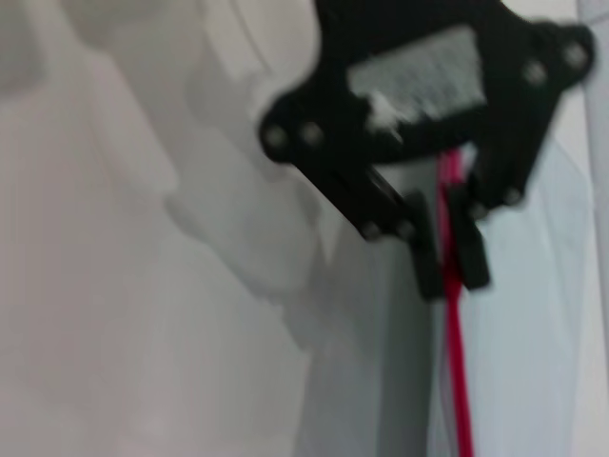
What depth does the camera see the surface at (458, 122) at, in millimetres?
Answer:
170
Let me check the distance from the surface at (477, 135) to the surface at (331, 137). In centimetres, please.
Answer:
4
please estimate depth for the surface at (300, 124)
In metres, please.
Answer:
0.17
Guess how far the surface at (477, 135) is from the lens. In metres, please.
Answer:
0.17
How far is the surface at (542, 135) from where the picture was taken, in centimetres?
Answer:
17
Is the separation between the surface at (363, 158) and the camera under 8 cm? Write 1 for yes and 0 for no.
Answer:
0
